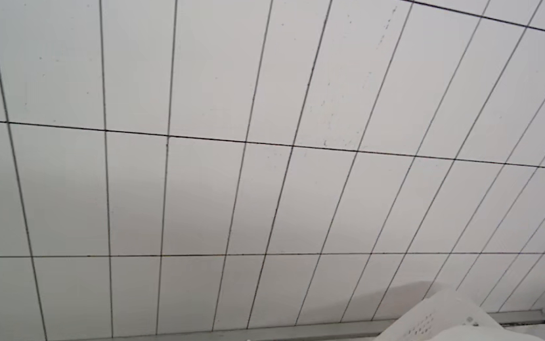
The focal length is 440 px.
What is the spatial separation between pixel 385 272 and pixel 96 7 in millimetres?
487

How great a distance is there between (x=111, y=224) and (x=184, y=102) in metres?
0.162

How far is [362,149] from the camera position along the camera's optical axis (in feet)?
1.644

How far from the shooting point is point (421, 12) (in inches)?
16.53

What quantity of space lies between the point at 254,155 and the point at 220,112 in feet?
0.201

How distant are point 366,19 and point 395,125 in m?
0.125

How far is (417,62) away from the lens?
1.477 ft

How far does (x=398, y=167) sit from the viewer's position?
1.730 ft

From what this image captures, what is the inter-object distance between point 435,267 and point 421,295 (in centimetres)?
6.4

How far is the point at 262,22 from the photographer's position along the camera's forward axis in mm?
399

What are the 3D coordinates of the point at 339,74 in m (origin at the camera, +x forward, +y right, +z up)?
(0.442, 0.069, 0.087)

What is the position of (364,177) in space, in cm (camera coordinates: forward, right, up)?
(52.6, 11.3, -0.9)

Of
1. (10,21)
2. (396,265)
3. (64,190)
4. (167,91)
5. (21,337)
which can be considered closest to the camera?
(10,21)

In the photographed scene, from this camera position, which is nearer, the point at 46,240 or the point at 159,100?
the point at 159,100

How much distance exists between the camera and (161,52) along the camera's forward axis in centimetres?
39.6

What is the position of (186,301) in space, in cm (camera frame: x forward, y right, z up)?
(59.0, -11.3, -16.7)

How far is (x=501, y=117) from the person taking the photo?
51.1 centimetres

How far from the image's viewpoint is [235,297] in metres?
0.607

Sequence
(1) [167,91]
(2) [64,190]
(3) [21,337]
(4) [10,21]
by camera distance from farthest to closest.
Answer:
(3) [21,337]
(2) [64,190]
(1) [167,91]
(4) [10,21]

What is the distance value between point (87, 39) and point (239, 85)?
0.437 feet

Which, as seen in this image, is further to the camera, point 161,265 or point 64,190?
point 161,265

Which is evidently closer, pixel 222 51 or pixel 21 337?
pixel 222 51

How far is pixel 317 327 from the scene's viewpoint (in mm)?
666
